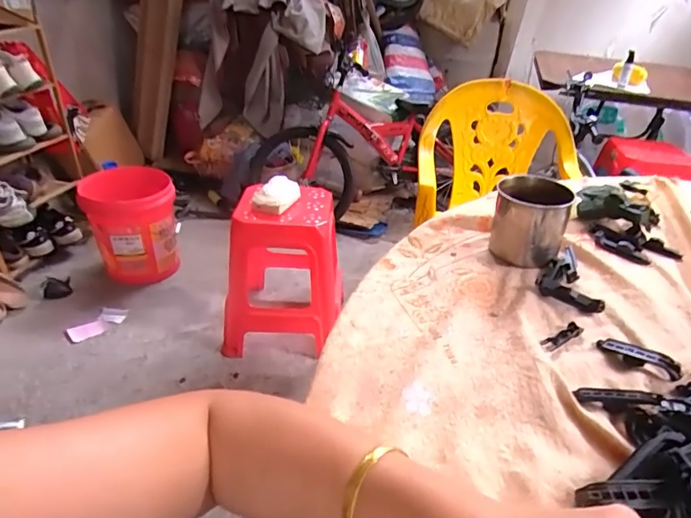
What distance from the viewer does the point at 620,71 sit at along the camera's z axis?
177.6cm

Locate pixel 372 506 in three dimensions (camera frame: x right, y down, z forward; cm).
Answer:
(1.6, 14.1, 25.9)

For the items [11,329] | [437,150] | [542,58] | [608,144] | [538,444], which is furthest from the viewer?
[542,58]

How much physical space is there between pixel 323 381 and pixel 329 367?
17mm

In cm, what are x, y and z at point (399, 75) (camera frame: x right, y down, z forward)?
(29.6, -98.9, 245.6)

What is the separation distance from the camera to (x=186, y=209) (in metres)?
2.089

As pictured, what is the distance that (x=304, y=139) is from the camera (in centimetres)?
212.7

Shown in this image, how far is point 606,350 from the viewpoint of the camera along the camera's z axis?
434 millimetres

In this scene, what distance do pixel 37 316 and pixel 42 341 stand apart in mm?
107

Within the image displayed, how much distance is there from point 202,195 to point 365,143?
787 millimetres

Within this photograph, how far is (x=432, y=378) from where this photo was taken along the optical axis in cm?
40.6

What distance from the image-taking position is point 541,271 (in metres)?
0.555

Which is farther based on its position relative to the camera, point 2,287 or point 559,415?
point 2,287

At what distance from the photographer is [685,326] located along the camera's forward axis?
0.464 metres

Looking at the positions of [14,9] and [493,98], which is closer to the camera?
[14,9]

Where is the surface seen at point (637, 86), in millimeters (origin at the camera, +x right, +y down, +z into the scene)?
(1214, -718, 1797)

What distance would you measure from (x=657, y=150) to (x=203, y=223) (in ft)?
6.207

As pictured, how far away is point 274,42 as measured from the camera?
199.4 cm

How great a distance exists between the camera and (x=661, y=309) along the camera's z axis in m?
0.489

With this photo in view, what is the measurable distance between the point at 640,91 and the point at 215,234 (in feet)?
6.237

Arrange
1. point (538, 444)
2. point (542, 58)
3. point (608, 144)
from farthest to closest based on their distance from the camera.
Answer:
point (542, 58)
point (608, 144)
point (538, 444)

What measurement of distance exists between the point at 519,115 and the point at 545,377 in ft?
4.381
